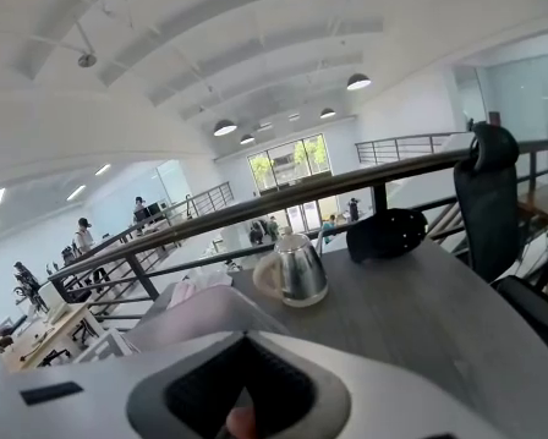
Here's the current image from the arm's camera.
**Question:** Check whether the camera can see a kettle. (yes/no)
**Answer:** Yes

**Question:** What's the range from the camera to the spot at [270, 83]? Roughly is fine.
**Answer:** Roughly 4.5 meters

